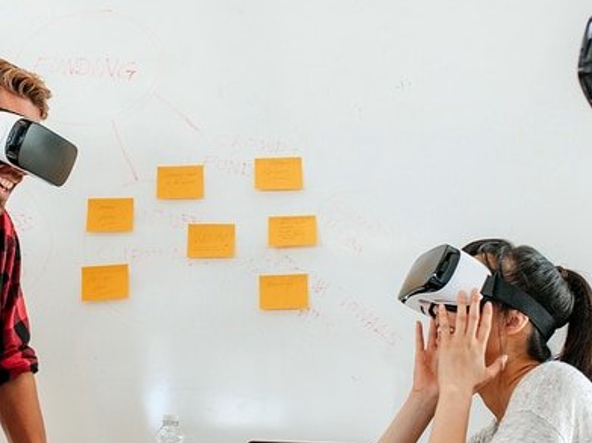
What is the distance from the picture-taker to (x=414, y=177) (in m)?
2.78

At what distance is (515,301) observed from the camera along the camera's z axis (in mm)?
2258

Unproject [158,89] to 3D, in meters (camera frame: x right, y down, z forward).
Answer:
(-0.35, -0.33, 2.83)

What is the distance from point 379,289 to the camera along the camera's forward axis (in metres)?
2.73

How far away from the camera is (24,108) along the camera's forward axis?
7.99 ft

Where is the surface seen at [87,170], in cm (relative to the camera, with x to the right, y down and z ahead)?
(-52, -13, 279)

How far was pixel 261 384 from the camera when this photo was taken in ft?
8.80

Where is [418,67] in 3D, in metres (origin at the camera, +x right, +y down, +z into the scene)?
(0.30, -0.38, 2.83)

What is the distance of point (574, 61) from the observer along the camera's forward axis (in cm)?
282

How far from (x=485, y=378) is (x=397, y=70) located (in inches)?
36.0

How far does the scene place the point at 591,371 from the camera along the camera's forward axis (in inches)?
93.9

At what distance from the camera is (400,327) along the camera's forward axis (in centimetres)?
271

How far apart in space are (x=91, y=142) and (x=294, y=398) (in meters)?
0.80

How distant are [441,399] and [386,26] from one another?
106 cm

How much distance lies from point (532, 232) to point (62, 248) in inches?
44.5

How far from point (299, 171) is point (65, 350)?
71 cm

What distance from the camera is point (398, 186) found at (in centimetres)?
277

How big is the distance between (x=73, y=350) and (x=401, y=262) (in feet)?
2.68
